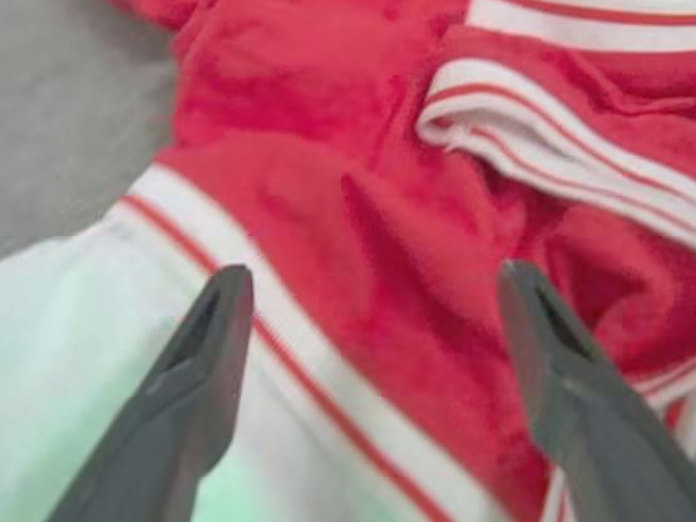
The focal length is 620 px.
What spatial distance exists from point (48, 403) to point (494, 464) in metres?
0.107

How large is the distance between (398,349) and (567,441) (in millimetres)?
91

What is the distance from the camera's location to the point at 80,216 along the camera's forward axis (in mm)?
192

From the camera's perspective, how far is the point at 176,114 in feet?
0.721

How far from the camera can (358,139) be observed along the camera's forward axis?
20.7 cm

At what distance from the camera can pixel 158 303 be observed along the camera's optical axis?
6.45 inches

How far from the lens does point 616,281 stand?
0.170 m

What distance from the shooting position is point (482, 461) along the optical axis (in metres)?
0.155

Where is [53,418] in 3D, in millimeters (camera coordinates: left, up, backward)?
(69, -36, -153)

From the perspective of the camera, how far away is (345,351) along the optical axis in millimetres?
168

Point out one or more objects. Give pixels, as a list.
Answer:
- garment (356, 67)

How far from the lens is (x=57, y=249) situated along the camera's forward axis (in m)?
0.180

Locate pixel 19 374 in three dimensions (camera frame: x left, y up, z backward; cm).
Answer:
(8.0, -2.7, -15.8)

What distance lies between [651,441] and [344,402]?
99 millimetres

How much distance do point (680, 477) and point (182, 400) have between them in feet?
0.184
